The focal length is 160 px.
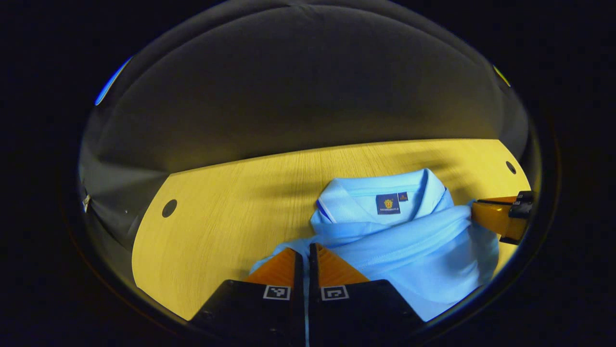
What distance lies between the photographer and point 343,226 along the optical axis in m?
0.15

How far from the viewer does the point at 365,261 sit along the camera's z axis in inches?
4.39

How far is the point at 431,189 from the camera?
14.5 centimetres

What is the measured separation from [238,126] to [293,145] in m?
0.09

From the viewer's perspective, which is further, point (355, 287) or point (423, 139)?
point (423, 139)

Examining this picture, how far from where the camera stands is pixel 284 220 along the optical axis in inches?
6.64

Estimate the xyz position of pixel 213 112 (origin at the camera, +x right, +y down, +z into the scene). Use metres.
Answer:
(-0.126, -0.098, 0.164)

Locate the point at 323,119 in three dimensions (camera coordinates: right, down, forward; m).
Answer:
(0.023, -0.088, 0.195)

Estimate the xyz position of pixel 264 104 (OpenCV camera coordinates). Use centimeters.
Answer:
(-5.2, -10.1, 16.7)

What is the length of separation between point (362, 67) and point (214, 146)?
260 mm

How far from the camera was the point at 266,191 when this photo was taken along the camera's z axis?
208 millimetres

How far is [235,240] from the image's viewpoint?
0.507 feet

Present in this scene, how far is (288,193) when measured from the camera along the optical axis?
198 mm

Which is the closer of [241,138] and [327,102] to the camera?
[327,102]

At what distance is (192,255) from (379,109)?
0.34 meters

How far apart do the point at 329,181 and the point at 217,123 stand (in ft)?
0.61

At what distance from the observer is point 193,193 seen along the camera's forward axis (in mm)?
235

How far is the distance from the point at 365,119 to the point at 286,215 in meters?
0.18

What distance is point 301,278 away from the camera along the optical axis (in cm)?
7.8

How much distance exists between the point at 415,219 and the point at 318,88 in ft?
0.65

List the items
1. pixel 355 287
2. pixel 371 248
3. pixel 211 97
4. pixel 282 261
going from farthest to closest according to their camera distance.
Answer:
pixel 211 97, pixel 371 248, pixel 282 261, pixel 355 287

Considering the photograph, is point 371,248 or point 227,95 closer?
point 371,248

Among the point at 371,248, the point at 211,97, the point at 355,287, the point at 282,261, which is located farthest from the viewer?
the point at 211,97
